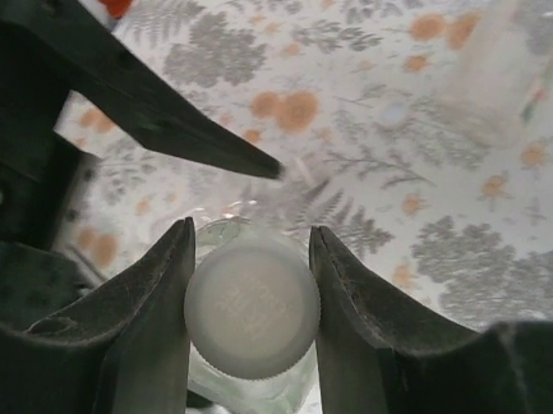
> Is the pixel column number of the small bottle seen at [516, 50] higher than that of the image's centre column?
yes
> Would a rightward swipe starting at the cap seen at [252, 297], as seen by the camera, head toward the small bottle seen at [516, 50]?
yes
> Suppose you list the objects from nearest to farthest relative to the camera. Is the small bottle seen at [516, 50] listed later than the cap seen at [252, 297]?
yes
